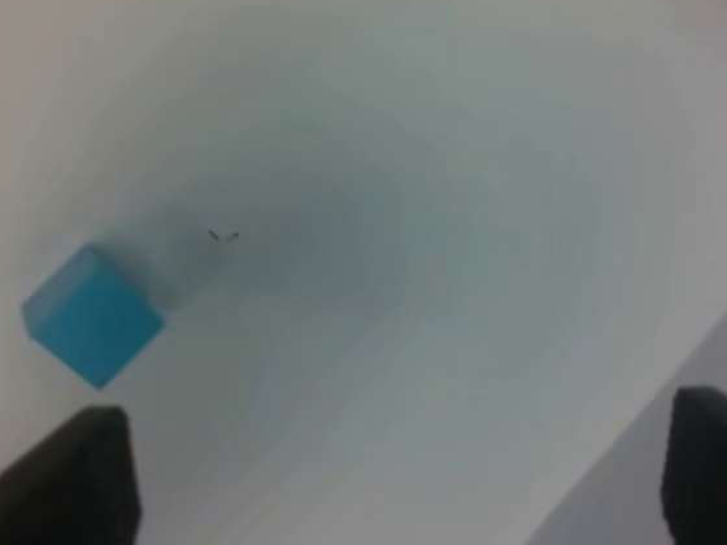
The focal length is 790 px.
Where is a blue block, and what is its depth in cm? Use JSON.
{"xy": [85, 314], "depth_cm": 33.4}
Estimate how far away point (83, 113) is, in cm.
35.7
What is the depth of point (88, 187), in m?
0.365
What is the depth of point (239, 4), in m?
0.378
